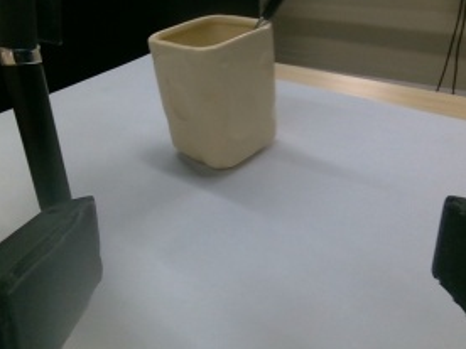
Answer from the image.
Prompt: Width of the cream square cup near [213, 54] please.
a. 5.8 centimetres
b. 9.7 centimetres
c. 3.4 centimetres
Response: b.

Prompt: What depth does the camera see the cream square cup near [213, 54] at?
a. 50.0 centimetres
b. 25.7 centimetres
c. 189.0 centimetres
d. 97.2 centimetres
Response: b.

